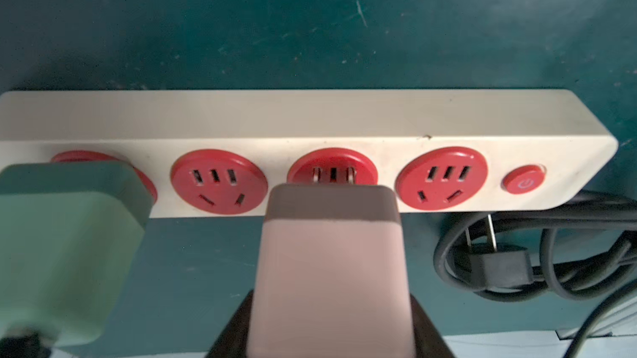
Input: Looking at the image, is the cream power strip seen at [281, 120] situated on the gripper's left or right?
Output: left
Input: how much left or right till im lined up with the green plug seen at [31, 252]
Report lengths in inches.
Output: 3.0 in to the left, approximately.
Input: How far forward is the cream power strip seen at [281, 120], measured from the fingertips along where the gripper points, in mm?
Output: 36 mm forward.
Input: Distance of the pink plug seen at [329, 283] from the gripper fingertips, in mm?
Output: approx 29 mm
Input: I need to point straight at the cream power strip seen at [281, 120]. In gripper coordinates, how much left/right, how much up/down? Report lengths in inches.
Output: Move the gripper 0.7 in to the left and 1.9 in up.
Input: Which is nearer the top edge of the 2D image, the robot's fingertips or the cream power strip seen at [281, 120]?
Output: The cream power strip seen at [281, 120] is nearer the top of the 2D image than the robot's fingertips.
